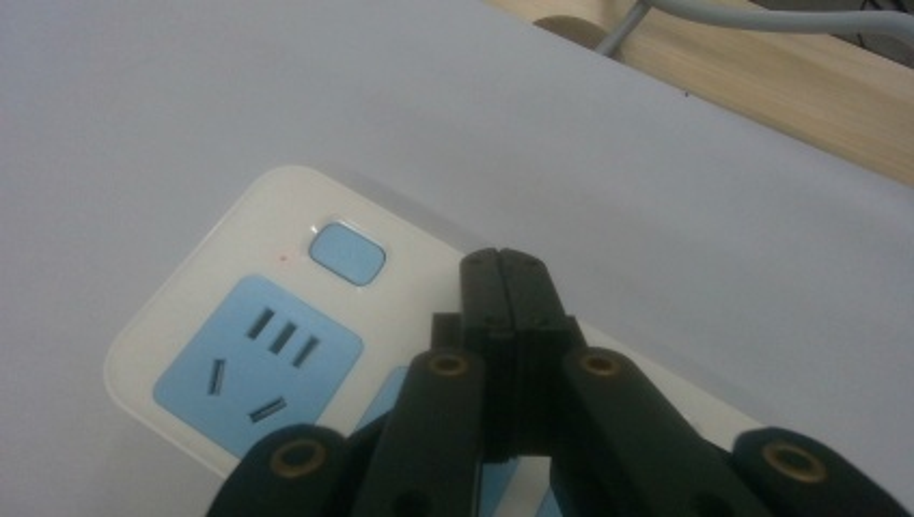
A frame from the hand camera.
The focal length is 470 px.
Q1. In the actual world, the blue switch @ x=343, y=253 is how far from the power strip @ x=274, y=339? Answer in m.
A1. 0.026 m

